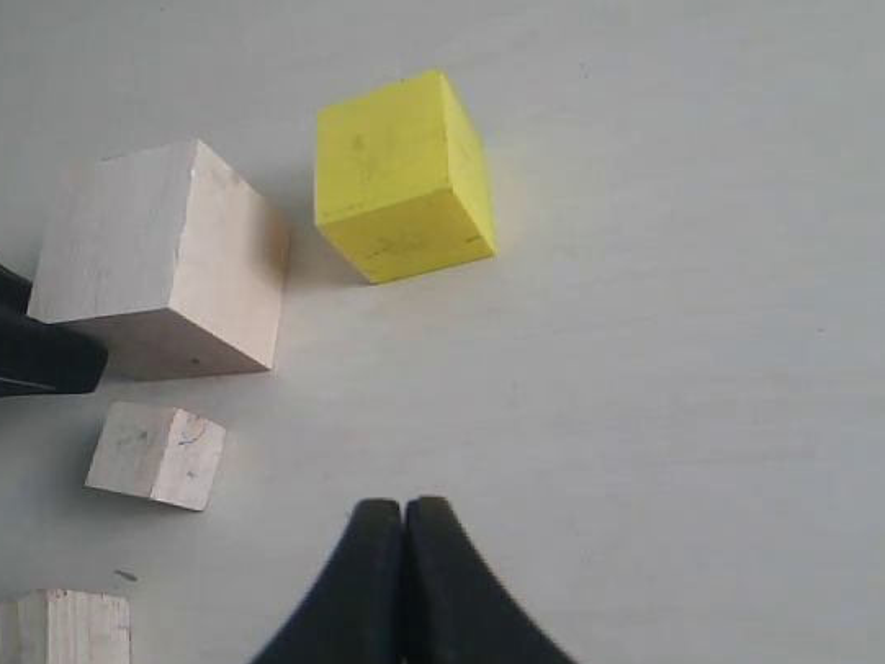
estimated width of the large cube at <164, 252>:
108 millimeters
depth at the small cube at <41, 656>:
321 millimeters
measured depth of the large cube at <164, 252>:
331 millimeters
